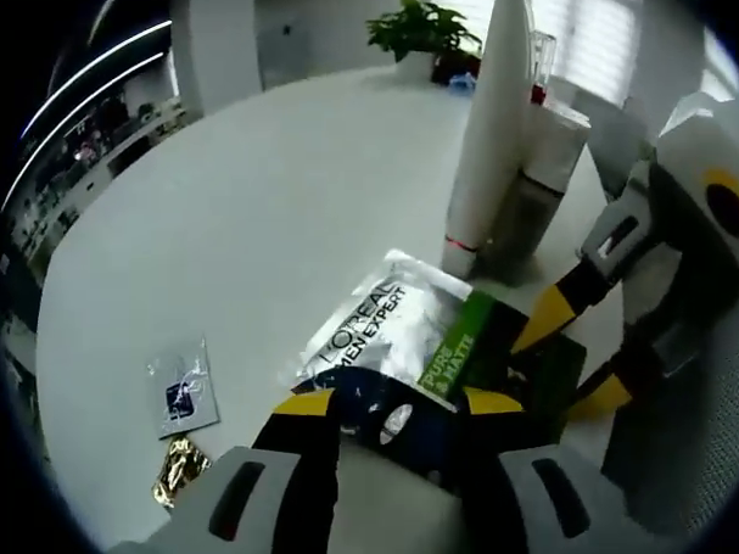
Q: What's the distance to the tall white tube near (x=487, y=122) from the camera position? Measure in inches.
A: 3.3 inches
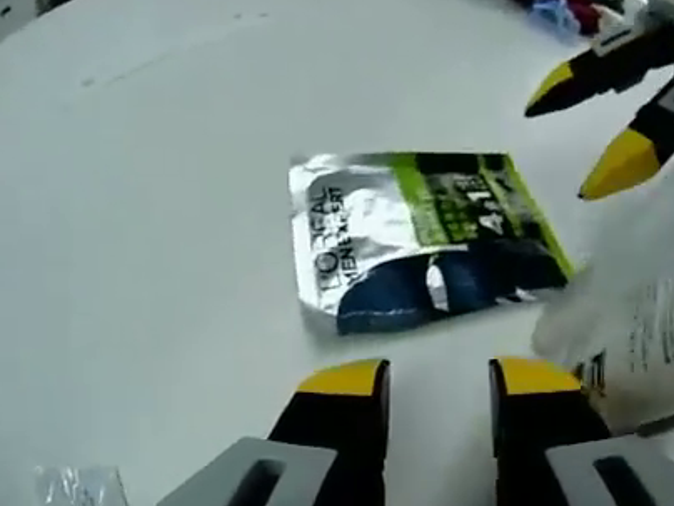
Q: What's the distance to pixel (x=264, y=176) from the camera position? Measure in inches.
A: 8.2 inches
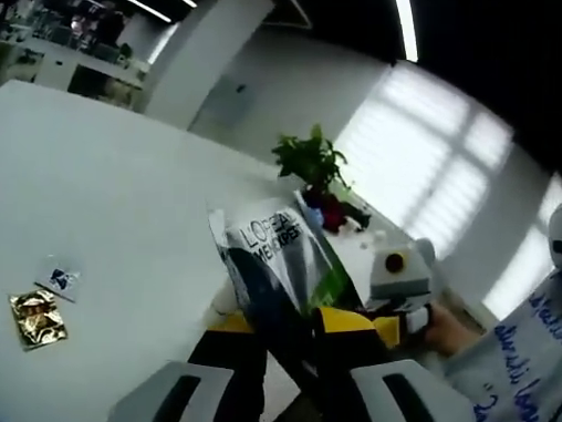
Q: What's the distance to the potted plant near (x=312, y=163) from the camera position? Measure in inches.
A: 39.5 inches
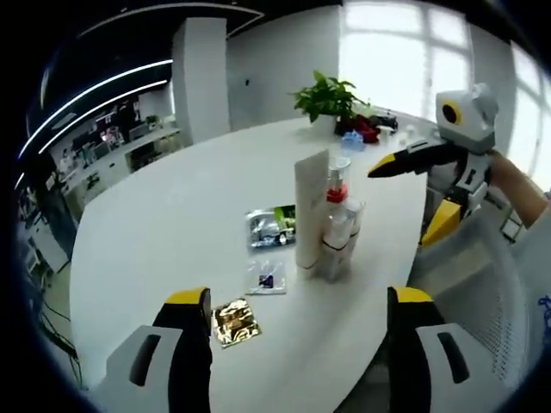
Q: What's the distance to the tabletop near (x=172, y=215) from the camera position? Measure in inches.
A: 15.5 inches
